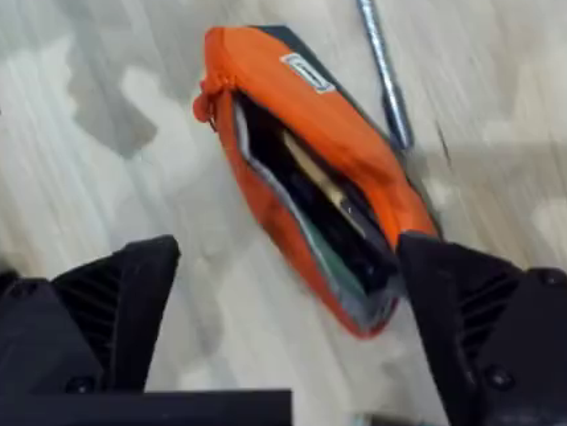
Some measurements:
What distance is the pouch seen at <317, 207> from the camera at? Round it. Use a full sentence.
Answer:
In camera coordinates, the pouch seen at <317, 207> has a depth of 13 in.
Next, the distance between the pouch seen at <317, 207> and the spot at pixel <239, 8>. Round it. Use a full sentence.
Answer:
The actual distance between the pouch seen at <317, 207> and the spot at pixel <239, 8> is close to 7 in.
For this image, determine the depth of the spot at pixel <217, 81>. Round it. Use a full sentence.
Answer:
From the viewpoint of this photo, the spot at pixel <217, 81> is 11 in away.
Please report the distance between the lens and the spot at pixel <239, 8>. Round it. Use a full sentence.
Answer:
From the viewpoint of this photo, the spot at pixel <239, 8> is 14 in away.
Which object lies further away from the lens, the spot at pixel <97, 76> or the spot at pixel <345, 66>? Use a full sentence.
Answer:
Between the spot at pixel <97, 76> and the spot at pixel <345, 66>, the one lying at greater depth is the spot at pixel <97, 76>.
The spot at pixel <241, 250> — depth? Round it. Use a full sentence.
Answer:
The camera sees the spot at pixel <241, 250> at a depth of 16 in.
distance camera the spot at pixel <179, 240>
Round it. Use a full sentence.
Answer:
The distance from the camera to the spot at pixel <179, 240> is 16 in.
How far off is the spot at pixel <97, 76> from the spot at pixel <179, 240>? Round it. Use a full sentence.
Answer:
Measured in 3D, the distance from the spot at pixel <179, 240> to the spot at pixel <97, 76> is 6 in.
